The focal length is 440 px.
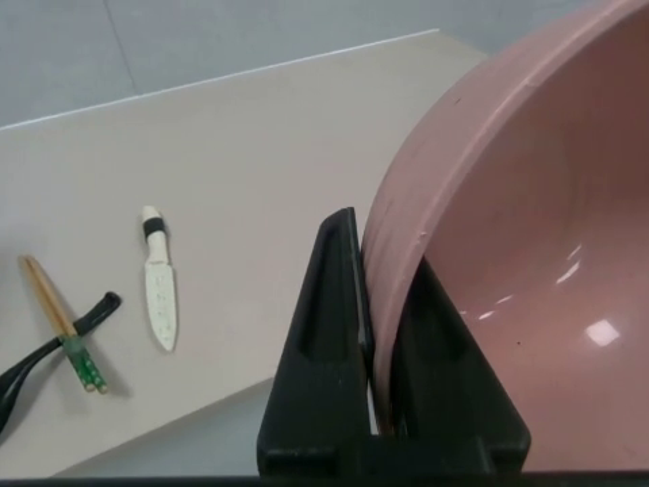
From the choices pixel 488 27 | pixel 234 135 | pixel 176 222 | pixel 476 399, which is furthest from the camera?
pixel 488 27

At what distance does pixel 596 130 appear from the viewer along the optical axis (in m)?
0.13

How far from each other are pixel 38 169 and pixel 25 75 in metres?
0.17

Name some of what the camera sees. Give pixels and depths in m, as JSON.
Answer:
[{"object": "white knife", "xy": [158, 277], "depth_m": 0.452}, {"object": "black spoon", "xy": [15, 392], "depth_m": 0.351}, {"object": "bowl", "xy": [578, 257], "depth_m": 0.158}]

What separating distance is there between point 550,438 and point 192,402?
291 millimetres

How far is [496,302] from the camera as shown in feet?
0.53

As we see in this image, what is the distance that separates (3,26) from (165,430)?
612 millimetres

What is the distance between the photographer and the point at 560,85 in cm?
12.0

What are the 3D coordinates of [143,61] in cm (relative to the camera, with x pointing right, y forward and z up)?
(-29.4, 73.0, 29.7)

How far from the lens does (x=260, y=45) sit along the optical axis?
2.622 ft

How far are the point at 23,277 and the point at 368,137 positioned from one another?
18.93 inches

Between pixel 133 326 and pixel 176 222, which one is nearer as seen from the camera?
pixel 133 326

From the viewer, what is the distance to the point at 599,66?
11.5 cm

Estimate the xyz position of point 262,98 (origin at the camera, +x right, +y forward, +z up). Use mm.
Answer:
(-105, 767, 249)

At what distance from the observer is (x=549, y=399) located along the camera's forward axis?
152 mm

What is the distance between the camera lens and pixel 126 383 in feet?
1.23

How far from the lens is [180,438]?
39.1 centimetres

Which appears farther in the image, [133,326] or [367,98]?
[367,98]
